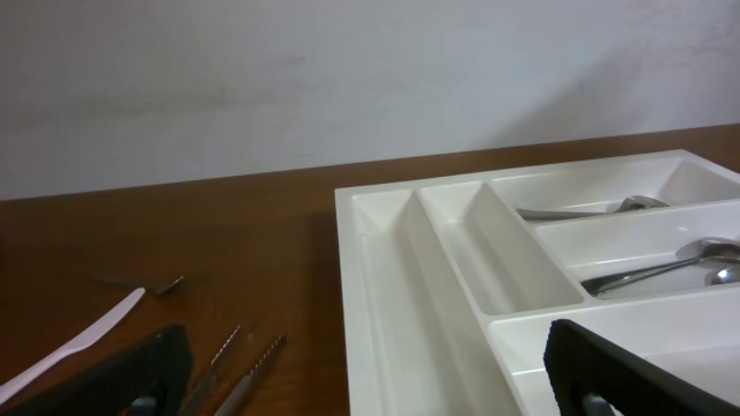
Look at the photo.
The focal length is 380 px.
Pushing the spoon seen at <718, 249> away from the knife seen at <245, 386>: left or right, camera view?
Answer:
Right.
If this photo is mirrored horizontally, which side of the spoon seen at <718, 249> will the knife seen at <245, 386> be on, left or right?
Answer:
Right.
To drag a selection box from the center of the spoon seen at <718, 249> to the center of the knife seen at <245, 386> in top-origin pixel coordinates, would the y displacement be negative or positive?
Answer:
Positive.
